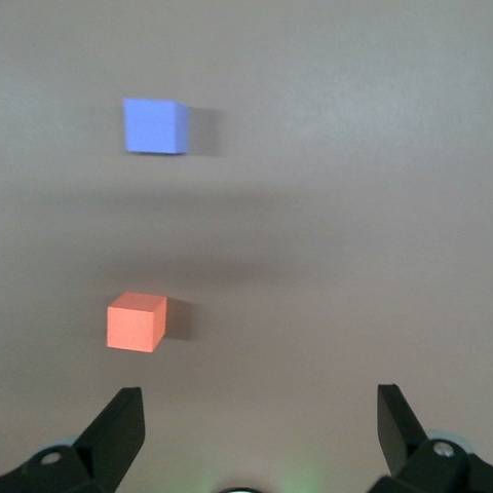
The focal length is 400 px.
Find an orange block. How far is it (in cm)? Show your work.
Position in the image: (137, 315)
Edge pixels: (107, 319), (165, 324)
Apparent size = √((165 - 107)² + (324 - 319)²) = 58 px
Physical size ≈ 7.9 cm
Depth = focal length × physical size / apparent size = 400 × 7.9 / 58 = 54.5 cm
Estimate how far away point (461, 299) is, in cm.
57.8
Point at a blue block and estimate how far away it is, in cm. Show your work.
Position in the image: (155, 122)
Edge pixels: (124, 126), (188, 126)
Apparent size = 188 - 124 = 64 px
Physical size ≈ 7.8 cm
Depth = focal length × physical size / apparent size = 400 × 7.8 / 64 = 48.8 cm
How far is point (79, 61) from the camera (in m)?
0.504
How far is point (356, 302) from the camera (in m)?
0.583
